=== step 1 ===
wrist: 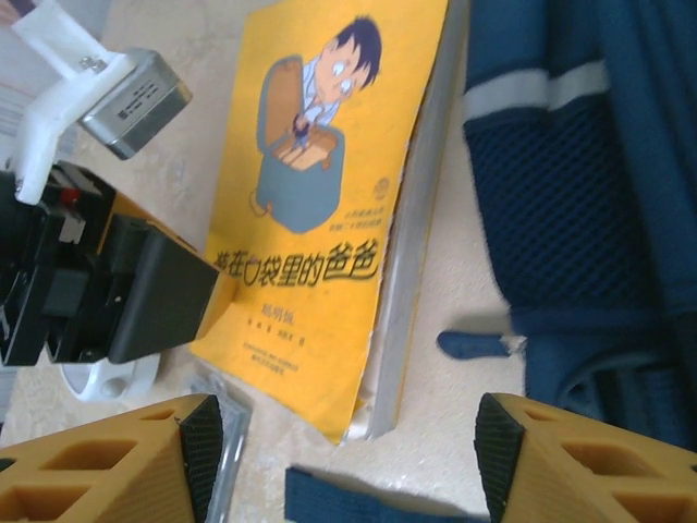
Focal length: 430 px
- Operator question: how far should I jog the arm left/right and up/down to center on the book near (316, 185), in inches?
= left 0.7, up 0.4
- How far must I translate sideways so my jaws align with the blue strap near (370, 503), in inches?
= right 0.4
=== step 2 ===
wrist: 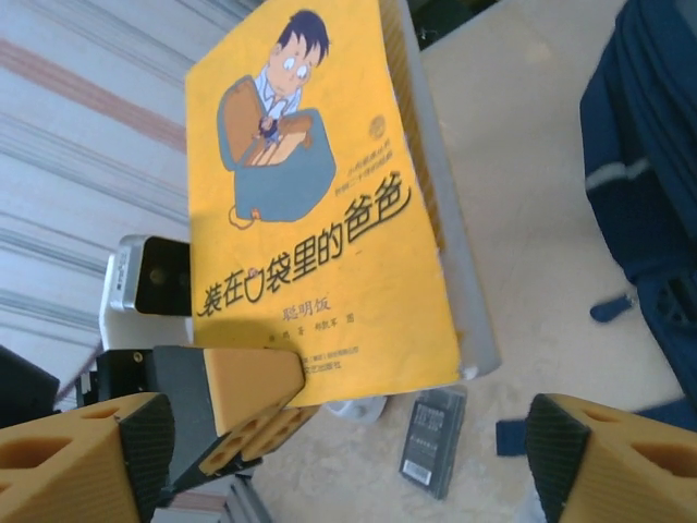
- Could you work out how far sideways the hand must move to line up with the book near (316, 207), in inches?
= left 0.6
